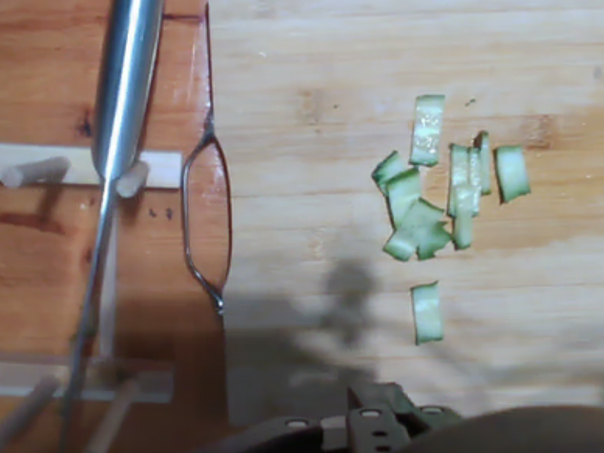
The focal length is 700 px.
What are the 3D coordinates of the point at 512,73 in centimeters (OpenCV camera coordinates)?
(11.5, -8.3, 39.6)

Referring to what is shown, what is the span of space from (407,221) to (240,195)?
0.303 feet

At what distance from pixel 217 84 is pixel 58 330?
16.6cm

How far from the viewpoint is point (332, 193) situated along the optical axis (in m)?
0.390

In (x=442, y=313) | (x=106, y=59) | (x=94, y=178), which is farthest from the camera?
(x=442, y=313)

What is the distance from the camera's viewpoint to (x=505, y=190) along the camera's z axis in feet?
1.304

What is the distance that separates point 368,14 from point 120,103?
0.475 feet

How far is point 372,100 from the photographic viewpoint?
389 millimetres

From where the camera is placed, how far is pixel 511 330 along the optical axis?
0.405 metres

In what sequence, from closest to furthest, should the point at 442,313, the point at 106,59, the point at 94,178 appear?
the point at 106,59 < the point at 94,178 < the point at 442,313

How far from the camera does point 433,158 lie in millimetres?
393

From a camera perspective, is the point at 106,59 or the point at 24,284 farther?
the point at 24,284

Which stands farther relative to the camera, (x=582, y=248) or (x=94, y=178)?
(x=582, y=248)

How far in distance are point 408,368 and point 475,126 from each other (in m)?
0.139

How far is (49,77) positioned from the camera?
38.7 centimetres

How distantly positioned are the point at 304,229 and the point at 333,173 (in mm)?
35

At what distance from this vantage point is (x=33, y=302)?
39.3cm

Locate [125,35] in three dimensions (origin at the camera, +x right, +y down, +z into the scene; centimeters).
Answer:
(-8.4, -9.1, 33.1)

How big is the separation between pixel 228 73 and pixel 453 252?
0.522ft

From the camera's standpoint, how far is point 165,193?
0.396 m

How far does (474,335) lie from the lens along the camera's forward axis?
403 millimetres

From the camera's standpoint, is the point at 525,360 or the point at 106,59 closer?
the point at 106,59

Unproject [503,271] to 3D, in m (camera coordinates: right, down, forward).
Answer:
(0.112, 0.025, 0.402)
